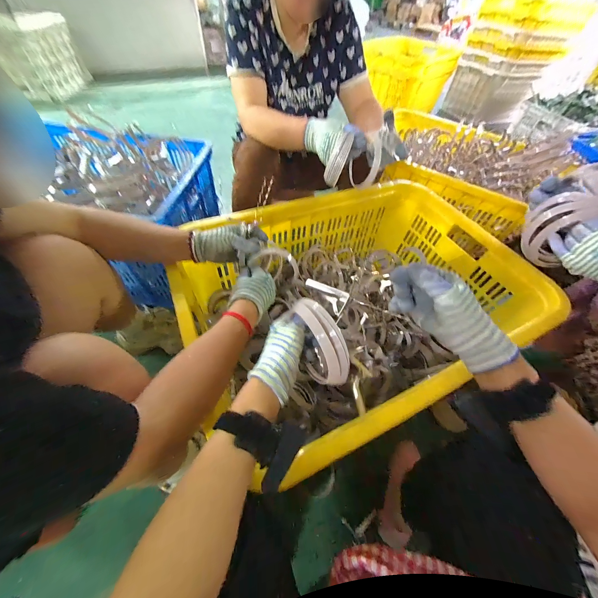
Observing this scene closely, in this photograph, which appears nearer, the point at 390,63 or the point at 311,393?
the point at 311,393

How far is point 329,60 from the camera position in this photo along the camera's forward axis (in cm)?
79.6

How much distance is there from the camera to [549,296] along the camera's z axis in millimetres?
612

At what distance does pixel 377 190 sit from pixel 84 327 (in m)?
0.848

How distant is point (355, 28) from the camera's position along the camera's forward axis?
76.3cm

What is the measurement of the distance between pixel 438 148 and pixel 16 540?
1.632 metres

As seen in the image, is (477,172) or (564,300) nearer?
(564,300)

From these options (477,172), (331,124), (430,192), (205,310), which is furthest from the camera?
(477,172)

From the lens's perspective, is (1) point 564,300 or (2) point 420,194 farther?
(2) point 420,194

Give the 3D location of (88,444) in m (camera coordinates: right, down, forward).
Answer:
(-0.400, 0.276, 0.479)

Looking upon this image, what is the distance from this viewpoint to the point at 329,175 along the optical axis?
1.899ft

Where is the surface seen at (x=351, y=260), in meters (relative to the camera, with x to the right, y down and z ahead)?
(0.197, -0.146, 0.944)

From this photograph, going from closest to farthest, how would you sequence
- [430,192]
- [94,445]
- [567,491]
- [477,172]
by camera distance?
[567,491]
[94,445]
[430,192]
[477,172]

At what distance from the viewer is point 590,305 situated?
0.678 m

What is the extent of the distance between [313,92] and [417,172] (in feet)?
1.529

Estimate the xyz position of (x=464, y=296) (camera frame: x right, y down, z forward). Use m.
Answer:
(0.205, -0.003, 0.312)

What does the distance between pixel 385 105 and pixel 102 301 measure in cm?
258.6

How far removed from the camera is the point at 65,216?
44.6 centimetres

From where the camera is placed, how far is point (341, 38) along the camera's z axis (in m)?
0.765

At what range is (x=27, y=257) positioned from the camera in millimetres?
378

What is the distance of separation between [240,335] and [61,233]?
35.7 cm

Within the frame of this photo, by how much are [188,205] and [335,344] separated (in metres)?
0.744

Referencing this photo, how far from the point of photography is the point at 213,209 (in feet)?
3.380
